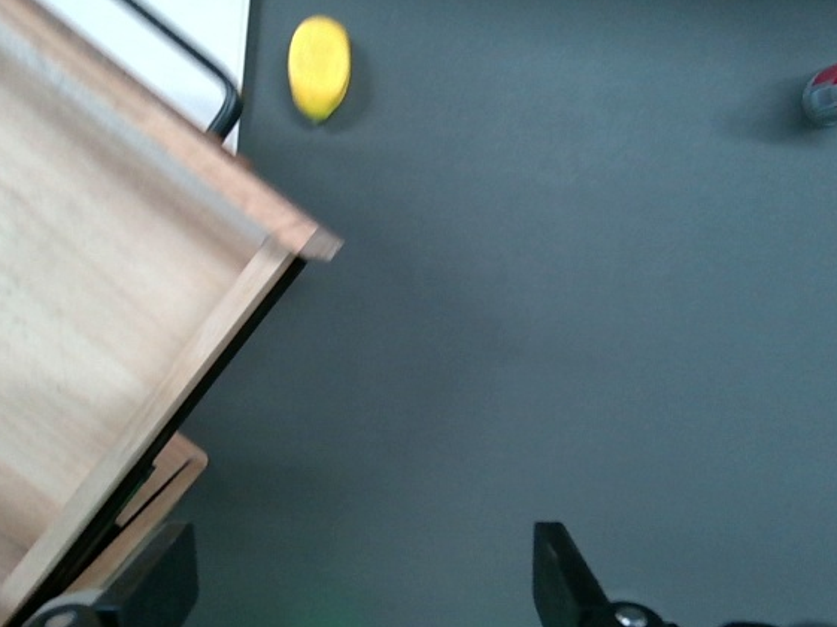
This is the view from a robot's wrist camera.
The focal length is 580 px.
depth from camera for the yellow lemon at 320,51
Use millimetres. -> Around 496 mm.
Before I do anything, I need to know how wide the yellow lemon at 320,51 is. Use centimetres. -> Around 5.3 cm.
